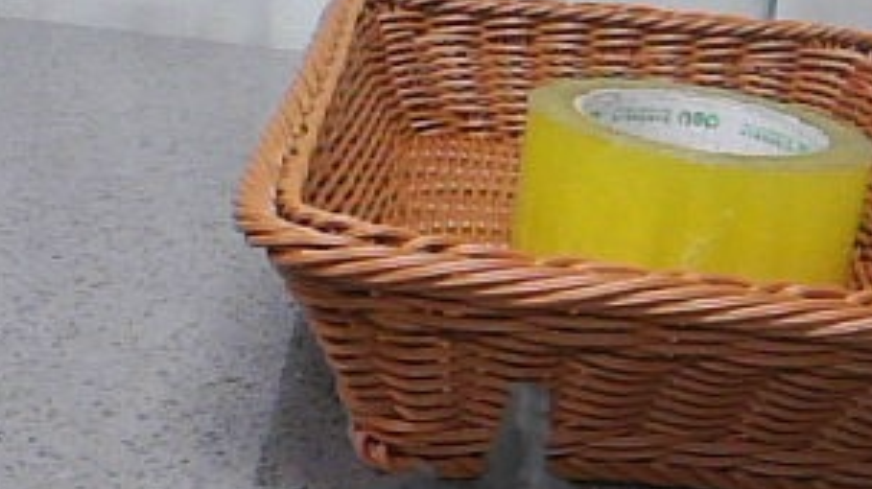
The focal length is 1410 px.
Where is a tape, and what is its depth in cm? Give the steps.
Location: (646, 174)
Endpoints: (521, 158), (861, 199)
Size in the image = √((861 - 521)² + (199 - 158)²) = 342 px
Real size ≈ 10.4 cm
Depth = focal length · real size / size in the image = 1410 · 10.4 / 342 = 42.9 cm
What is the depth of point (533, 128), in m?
0.439
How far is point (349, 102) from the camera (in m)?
0.489
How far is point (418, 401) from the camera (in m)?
0.321
